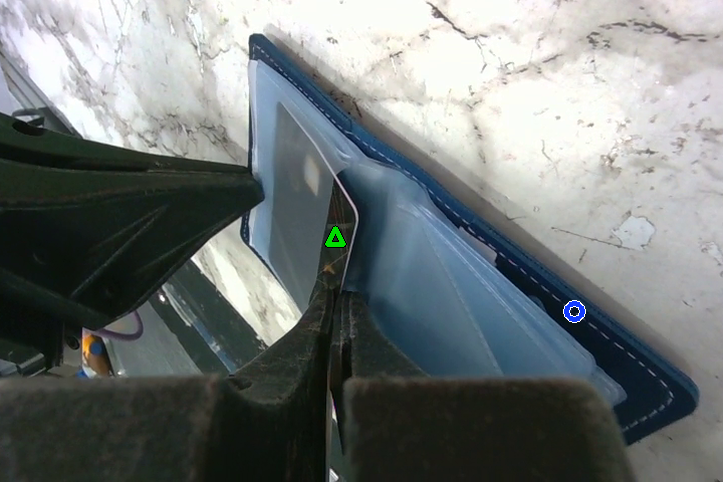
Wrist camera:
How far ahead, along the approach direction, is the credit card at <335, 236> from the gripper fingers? 1.1 cm
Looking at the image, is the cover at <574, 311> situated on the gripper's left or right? right
